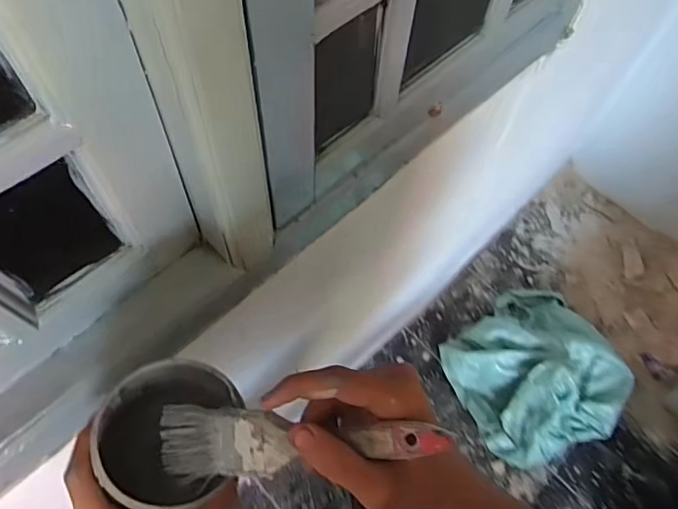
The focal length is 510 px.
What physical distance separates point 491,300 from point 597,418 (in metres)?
0.451

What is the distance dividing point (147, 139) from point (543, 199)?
1813 millimetres

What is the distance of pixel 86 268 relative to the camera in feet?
1.358

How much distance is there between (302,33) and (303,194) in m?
0.184

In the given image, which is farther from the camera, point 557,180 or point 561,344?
point 557,180

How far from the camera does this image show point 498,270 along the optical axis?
1.754m

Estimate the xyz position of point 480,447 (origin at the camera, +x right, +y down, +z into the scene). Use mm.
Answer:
(404, 550, 1448)

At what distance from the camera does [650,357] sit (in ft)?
5.191

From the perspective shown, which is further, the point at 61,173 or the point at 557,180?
the point at 557,180

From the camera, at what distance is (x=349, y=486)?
284 mm

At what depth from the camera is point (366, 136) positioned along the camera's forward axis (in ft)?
1.691

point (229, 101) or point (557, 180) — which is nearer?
point (229, 101)

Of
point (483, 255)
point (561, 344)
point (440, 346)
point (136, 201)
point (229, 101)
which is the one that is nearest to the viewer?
point (229, 101)

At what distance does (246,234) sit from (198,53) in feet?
0.671

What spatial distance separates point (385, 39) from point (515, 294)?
4.574 feet

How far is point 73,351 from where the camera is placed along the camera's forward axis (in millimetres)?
446

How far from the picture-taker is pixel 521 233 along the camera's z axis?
5.973 feet

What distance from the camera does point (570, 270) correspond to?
5.687 ft

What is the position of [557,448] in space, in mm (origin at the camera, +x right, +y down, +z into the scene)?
(615, 546, 1433)

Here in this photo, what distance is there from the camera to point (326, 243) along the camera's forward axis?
0.833 m

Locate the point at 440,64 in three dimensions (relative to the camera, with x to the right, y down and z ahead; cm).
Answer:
(11.1, -20.6, 55.1)

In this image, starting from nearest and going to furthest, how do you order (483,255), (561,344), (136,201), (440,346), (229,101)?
1. (229,101)
2. (136,201)
3. (561,344)
4. (440,346)
5. (483,255)

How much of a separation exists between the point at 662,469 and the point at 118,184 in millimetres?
1678
